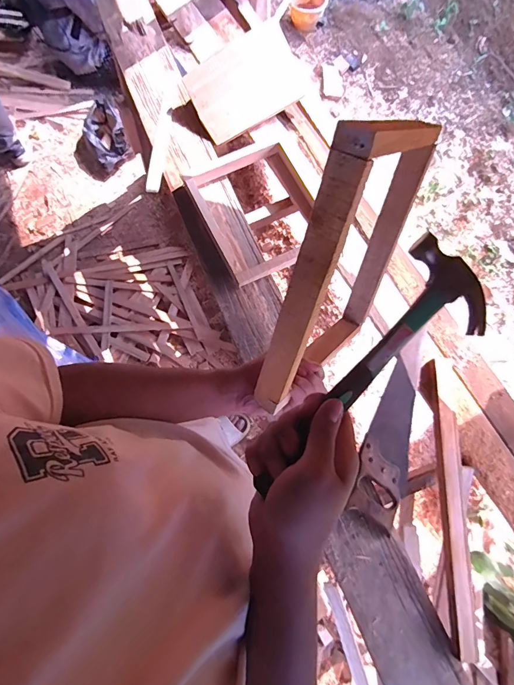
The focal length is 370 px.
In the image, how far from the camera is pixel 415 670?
0.728 metres

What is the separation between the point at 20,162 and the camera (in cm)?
169.6

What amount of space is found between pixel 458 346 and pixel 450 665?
0.656 metres

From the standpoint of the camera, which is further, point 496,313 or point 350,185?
point 496,313

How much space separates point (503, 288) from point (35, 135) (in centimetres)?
259.9

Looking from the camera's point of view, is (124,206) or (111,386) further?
(124,206)

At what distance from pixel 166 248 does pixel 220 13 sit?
2.643 feet

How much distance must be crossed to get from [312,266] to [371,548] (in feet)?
2.184

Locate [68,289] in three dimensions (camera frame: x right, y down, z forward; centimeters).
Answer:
(-78.9, -22.0, 156.2)

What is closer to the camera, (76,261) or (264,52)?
(264,52)

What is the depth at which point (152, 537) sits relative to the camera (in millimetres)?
256

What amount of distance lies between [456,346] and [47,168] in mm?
1841

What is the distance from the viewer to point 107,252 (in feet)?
5.388

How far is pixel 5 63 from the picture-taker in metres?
1.779

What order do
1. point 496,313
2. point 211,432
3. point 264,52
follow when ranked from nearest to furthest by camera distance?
point 211,432 → point 264,52 → point 496,313

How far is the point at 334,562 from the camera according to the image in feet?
2.511

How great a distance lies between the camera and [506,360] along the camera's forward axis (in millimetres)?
2120

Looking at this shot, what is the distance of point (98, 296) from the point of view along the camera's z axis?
1562 millimetres

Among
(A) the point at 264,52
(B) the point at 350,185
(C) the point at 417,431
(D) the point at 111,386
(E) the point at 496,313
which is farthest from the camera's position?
(E) the point at 496,313

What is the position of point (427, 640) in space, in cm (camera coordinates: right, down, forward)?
(33.7, 58.9, 73.6)

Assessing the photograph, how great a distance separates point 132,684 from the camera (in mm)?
196

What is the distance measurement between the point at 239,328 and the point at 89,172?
1.351m

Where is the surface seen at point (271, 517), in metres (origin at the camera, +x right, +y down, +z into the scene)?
(0.011, 0.138, 0.293)
